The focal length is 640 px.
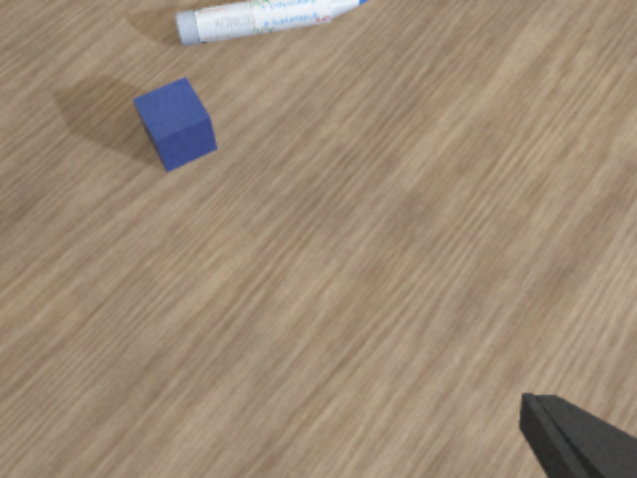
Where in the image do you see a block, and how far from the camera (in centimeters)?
[176, 123], 30.3 centimeters

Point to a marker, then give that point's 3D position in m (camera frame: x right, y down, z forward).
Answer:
(263, 16), at (-0.031, -0.125, 0.350)

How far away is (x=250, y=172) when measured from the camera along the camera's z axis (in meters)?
0.33

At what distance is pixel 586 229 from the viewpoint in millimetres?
315

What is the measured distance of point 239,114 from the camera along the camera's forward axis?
1.118 feet

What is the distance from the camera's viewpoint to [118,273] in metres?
0.30

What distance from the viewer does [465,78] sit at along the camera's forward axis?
0.35 m
